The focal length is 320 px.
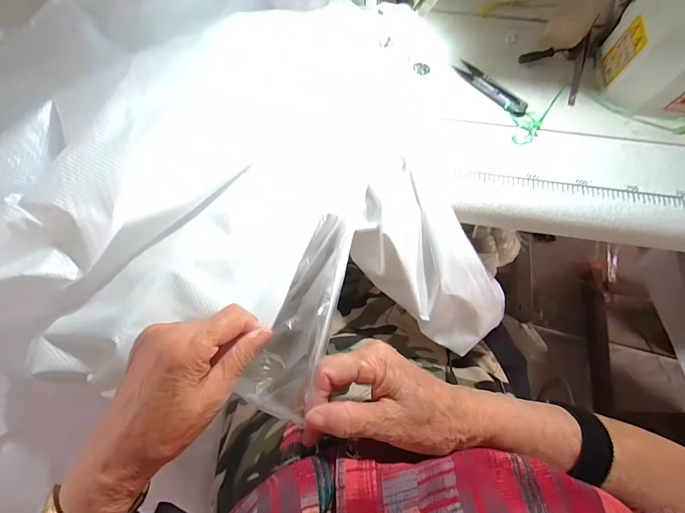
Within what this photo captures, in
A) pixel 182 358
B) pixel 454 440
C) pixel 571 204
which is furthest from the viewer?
pixel 571 204

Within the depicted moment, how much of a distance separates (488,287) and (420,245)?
7.8 centimetres

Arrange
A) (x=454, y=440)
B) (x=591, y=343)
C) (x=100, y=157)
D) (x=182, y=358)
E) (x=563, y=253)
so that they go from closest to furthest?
(x=182, y=358) → (x=454, y=440) → (x=100, y=157) → (x=591, y=343) → (x=563, y=253)

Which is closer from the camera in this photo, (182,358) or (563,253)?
(182,358)

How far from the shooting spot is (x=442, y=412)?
214 mm

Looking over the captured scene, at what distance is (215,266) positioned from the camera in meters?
0.260

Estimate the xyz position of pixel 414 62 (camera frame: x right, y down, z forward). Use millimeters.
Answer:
(86, -232, 382)

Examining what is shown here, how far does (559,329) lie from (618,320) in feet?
0.644

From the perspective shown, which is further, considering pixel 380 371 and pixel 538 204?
pixel 538 204

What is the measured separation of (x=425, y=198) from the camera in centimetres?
31.1

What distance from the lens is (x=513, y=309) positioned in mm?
845

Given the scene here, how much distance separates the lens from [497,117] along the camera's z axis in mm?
353

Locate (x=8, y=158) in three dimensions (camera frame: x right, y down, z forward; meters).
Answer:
(-0.274, -0.081, 0.262)

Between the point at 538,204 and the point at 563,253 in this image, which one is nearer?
the point at 538,204

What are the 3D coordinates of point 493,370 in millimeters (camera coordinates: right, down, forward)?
(188, 142, 395)

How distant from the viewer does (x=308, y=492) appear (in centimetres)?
20.0

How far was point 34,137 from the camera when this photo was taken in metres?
0.272

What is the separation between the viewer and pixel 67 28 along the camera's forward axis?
37.3 centimetres

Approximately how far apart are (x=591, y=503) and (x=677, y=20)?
15.68 inches

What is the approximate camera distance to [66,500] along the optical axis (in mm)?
191

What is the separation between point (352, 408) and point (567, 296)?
2.955 feet

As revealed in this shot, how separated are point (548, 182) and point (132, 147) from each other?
1.242 feet

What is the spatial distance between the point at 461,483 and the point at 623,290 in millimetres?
933
